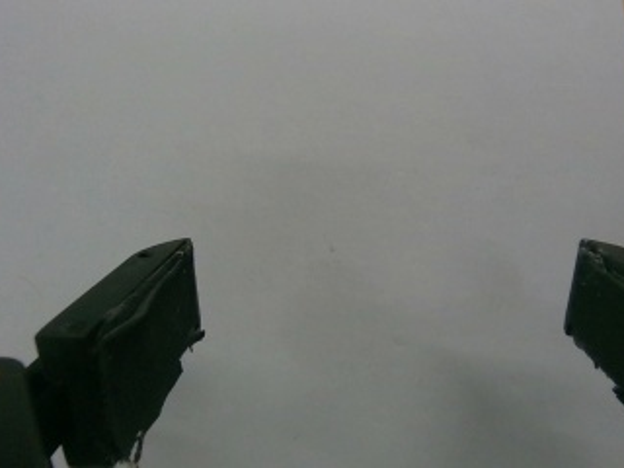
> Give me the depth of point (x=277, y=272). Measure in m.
About 0.145 m.
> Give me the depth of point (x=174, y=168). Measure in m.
About 0.169 m.
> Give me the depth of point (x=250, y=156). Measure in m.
About 0.171 m.
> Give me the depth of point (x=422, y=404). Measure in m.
About 0.121 m.
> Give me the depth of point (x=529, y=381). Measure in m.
About 0.122 m.
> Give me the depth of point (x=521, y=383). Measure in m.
About 0.122 m.
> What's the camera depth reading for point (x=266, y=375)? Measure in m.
About 0.127 m.
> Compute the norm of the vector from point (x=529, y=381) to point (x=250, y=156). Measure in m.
About 0.127 m.
